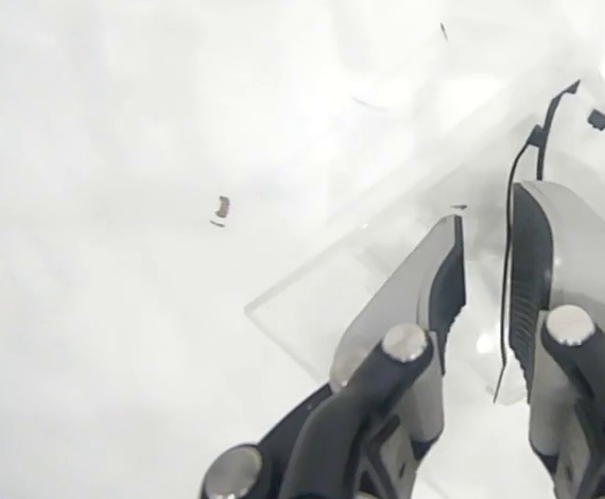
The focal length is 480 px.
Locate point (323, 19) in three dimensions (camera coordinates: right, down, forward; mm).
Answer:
(5, -58, 121)

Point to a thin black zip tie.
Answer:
(506, 260)

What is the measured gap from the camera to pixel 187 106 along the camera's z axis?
153 mm

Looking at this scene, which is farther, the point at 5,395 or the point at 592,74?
the point at 5,395

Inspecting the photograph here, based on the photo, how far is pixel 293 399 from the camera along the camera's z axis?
0.197 m

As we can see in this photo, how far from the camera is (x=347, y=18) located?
11.8 cm

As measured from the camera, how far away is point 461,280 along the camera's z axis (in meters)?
0.103

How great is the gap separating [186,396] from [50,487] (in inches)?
4.59

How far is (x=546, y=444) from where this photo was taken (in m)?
0.081

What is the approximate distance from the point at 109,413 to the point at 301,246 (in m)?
0.132

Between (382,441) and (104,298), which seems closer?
(382,441)

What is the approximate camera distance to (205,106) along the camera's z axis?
0.493 ft

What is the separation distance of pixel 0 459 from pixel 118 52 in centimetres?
22.5

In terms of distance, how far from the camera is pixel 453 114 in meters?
0.116

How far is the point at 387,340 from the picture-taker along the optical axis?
0.085 m

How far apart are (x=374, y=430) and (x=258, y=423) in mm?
144

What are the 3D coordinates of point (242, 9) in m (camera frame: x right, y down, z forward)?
(-0.014, -0.061, 0.131)

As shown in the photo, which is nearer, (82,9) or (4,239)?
(82,9)
